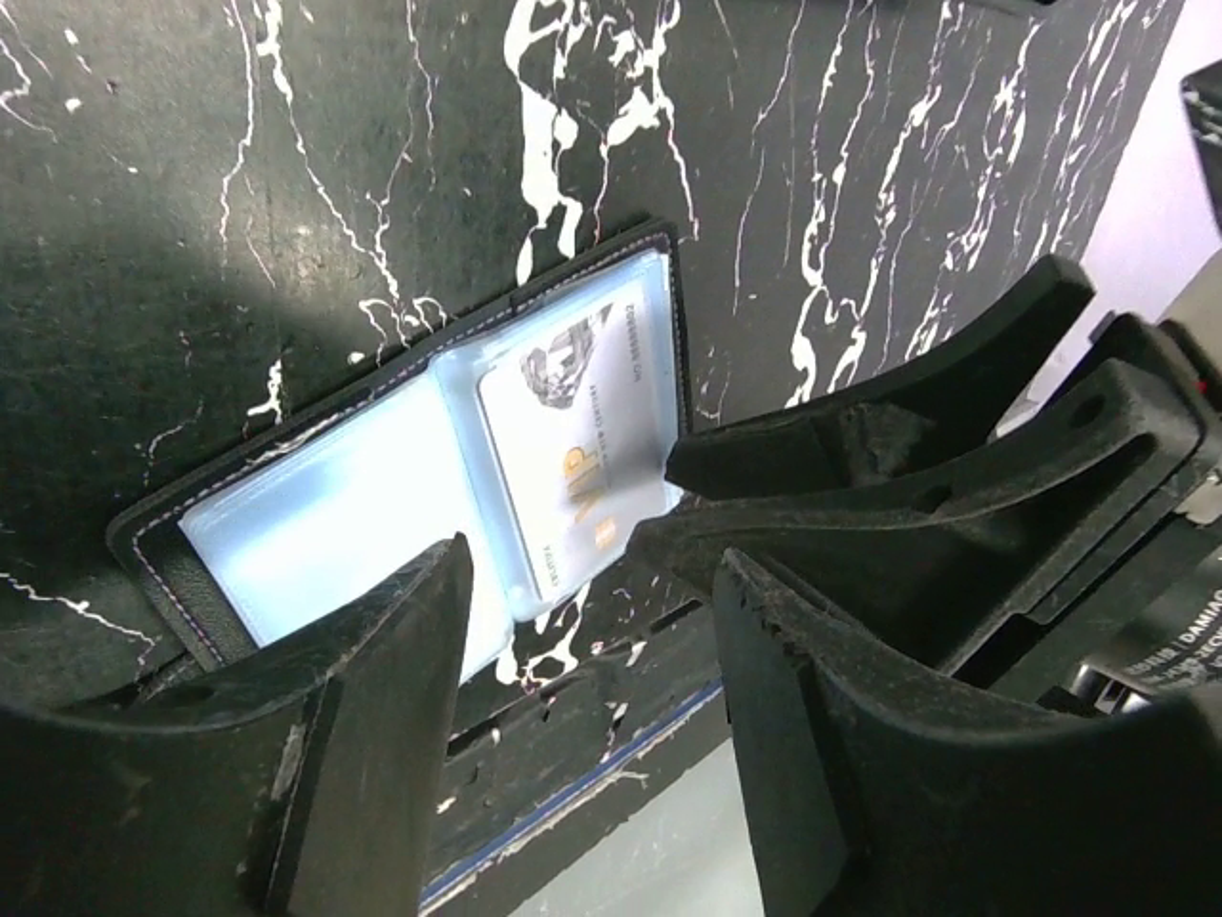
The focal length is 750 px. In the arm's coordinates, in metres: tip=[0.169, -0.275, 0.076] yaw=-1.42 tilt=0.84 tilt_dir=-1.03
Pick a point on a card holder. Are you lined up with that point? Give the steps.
Card holder: at (520, 430)
Where the gripper would land if lowered straight down: (438, 460)
Offset right in the image ≈ 0.022 m
Offset up in the image ≈ 0.001 m
Image right, in the arm's axes = (cos(yaw), sin(yaw)) = (cos(-1.42), sin(-1.42)) = (0.150, -0.989)
Image up, in the arm's axes = (-sin(yaw), cos(yaw)) = (0.989, 0.150)
Move = offset right · image right + offset up · image up = 0.022 · (0.150, -0.989) + 0.001 · (0.989, 0.150) = (0.004, -0.022) m
New position = tip + move = (0.169, -0.275) + (0.004, -0.022) = (0.173, -0.297) m
Distance to move = √(0.004² + (-0.022)²) = 0.022 m
Lined up (within 0.02 m)? 0.022 ≥ 0.02, so no
